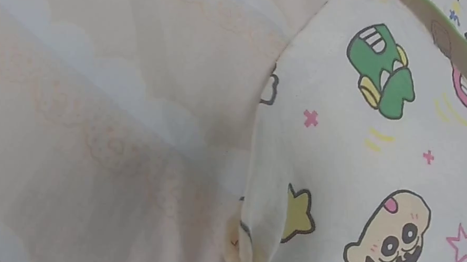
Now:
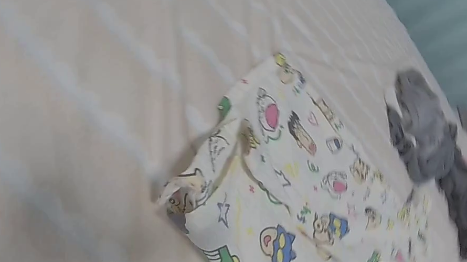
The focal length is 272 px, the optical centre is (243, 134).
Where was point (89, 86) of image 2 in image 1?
out of view
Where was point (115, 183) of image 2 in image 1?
[235, 55]
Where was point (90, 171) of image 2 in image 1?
[191, 38]
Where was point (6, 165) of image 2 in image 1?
[53, 39]
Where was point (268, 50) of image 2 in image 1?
out of view
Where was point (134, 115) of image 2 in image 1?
out of view
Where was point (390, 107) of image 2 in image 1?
out of view
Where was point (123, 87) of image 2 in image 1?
out of view
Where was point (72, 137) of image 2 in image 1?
out of view
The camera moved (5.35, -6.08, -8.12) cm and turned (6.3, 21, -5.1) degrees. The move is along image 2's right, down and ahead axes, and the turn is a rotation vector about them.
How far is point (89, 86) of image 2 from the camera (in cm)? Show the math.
Same point in image 1: out of view, so can't triangulate
Depth ≈ 20.3 cm
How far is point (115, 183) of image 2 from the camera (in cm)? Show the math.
Same point in image 1: (235, 55)
Lens distortion: too large to triangulate
Depth ≈ 19.3 cm
